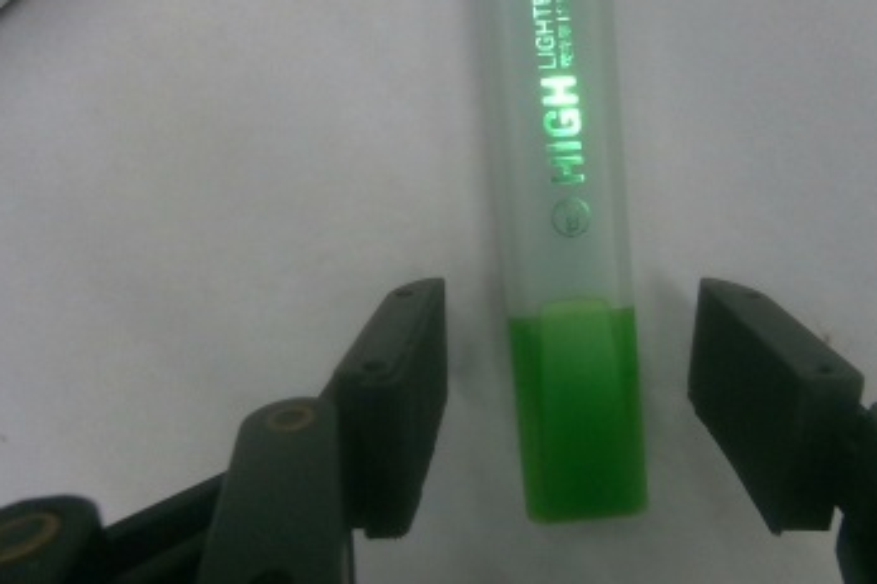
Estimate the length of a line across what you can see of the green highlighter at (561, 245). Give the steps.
Physical size: about 2.5 cm
Opposite edges: (502, 251), (627, 240)
Apparent size = sqrt((627 - 502)^2 + (251 - 240)^2) = 125 px
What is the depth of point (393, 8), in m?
0.110
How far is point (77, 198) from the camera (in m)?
0.111
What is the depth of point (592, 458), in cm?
9.8
